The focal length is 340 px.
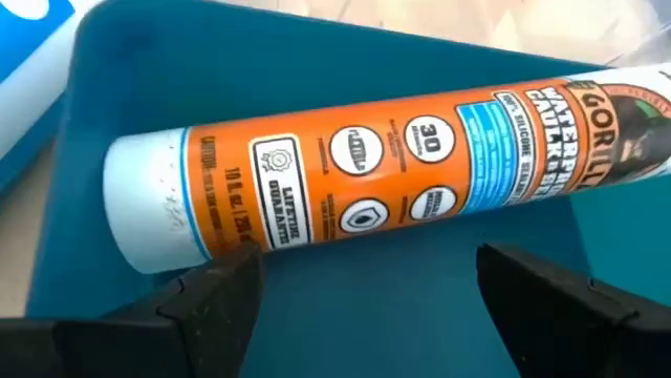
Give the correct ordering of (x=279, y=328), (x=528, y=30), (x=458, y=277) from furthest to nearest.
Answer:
(x=528, y=30), (x=458, y=277), (x=279, y=328)

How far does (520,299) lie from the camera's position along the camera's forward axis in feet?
0.27

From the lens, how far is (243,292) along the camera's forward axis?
0.283ft

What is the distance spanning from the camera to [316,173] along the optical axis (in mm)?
106

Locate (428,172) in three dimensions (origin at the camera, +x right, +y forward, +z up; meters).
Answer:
(0.030, 0.111, 0.006)

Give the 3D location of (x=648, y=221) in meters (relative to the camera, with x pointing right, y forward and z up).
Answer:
(0.166, 0.180, -0.017)

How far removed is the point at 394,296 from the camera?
0.16 m

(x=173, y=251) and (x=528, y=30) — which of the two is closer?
(x=173, y=251)

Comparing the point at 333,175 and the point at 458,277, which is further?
the point at 458,277

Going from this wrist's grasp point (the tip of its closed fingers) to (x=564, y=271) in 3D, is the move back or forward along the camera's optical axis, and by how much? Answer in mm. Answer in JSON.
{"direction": "back", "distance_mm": 30}

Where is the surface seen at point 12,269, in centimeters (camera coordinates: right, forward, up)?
(-11.8, 12.2, -2.9)

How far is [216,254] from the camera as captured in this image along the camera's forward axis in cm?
11.2

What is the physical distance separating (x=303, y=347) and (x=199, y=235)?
0.07m

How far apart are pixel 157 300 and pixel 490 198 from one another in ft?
0.36

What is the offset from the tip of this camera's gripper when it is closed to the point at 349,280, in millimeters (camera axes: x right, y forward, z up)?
(-5, 48, -23)

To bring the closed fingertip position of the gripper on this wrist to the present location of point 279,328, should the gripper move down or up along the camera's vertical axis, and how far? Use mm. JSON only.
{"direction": "down", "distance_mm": 39}

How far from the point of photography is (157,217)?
0.10m

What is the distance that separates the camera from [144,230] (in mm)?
103

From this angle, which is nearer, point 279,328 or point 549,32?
point 279,328

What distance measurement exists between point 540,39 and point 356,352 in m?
0.27

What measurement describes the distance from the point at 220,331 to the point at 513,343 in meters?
0.07

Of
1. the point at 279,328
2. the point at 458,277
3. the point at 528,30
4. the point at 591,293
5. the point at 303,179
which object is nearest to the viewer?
the point at 591,293

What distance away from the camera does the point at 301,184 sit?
0.11 metres

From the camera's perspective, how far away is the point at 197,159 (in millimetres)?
104

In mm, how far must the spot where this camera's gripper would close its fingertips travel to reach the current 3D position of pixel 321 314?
56

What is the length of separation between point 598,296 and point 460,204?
5.8cm

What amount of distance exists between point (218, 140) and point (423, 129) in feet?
0.22
